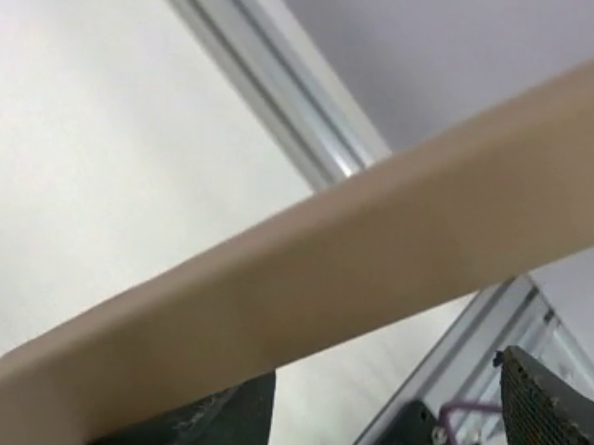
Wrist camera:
**Does the spot at pixel (x=221, y=279) lie beyond 140 mm of the camera?
A) Yes
B) No**
B) No

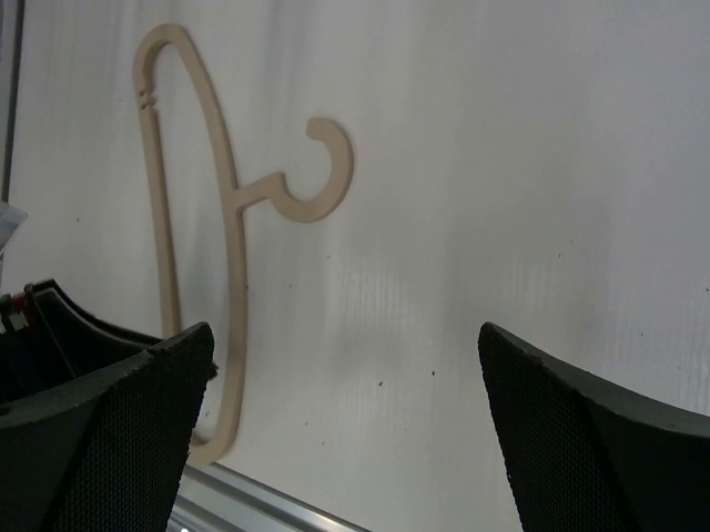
**Does the spot at pixel (x=150, y=16) lie beyond 950 mm of the camera?
A) No
B) Yes**
A) No

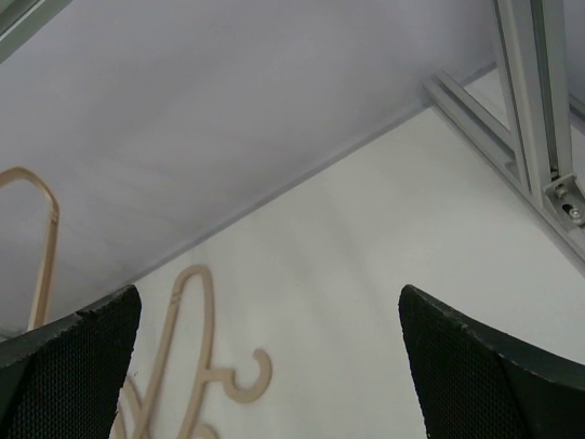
**Does the spot at pixel (x=496, y=5) lie beyond 700 mm of the camera?
A) Yes
B) No**
B) No

